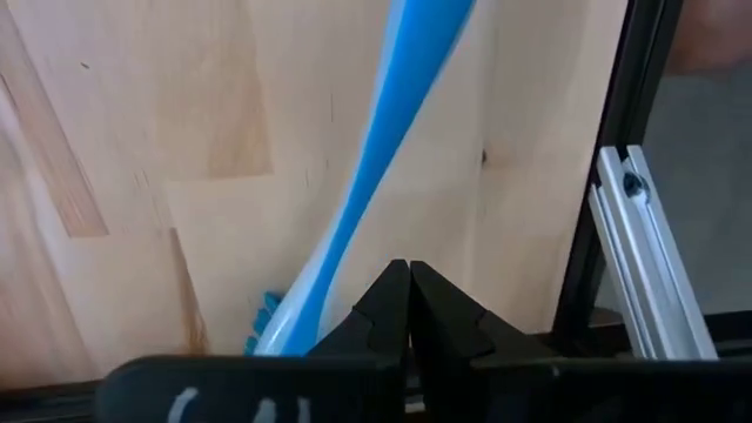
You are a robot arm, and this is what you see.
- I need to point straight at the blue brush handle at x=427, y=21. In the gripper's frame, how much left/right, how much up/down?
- Right 0.3 cm; up 6.9 cm
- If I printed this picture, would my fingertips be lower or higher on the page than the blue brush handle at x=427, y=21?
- Lower
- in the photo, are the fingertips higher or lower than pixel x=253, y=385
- Higher
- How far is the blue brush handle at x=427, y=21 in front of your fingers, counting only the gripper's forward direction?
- About 1.6 cm
